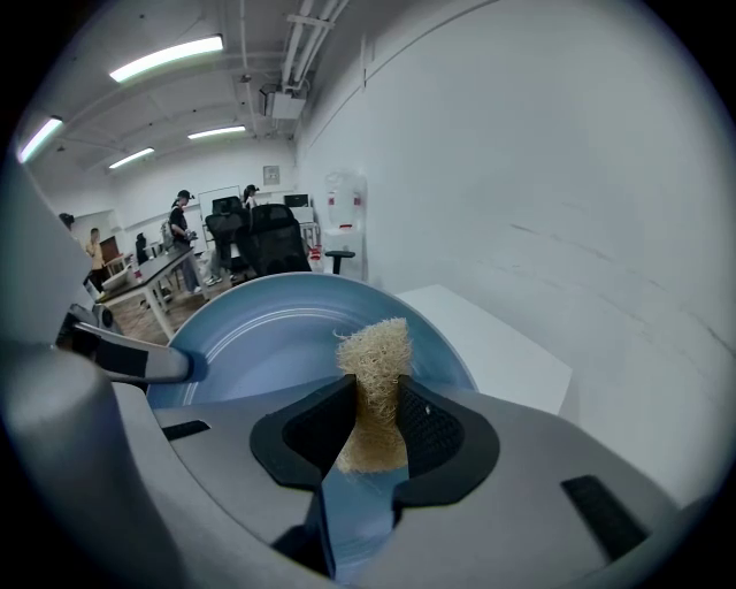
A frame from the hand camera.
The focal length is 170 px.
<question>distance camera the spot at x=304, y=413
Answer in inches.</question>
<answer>2.4 inches</answer>
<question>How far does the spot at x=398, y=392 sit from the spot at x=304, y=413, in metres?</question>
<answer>0.057 metres</answer>
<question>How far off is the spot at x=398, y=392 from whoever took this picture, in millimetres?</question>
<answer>96 millimetres</answer>
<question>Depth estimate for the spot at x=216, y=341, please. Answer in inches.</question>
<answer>4.5 inches</answer>
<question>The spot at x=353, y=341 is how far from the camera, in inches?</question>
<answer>4.3 inches</answer>
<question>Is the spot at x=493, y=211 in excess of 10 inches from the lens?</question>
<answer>Yep</answer>
